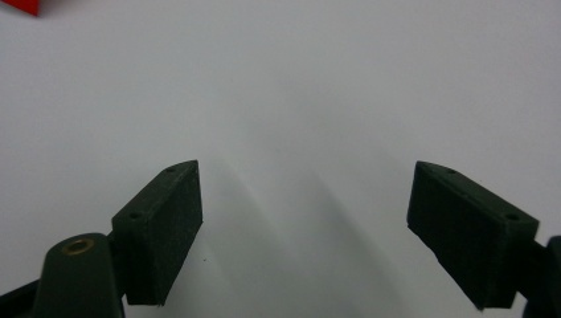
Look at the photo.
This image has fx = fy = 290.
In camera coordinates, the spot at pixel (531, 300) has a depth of 6.3 centimetres.
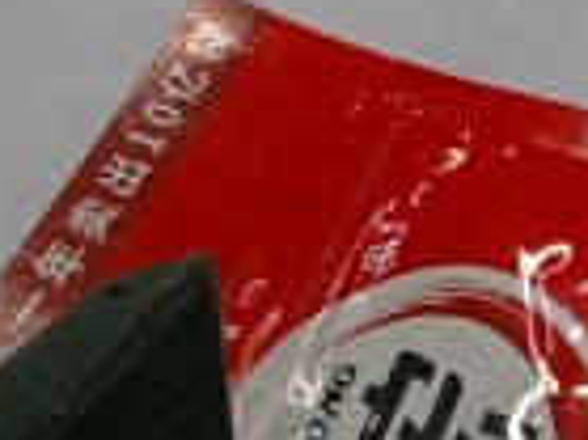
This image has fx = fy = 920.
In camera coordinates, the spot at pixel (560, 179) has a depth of 15.1 centimetres.
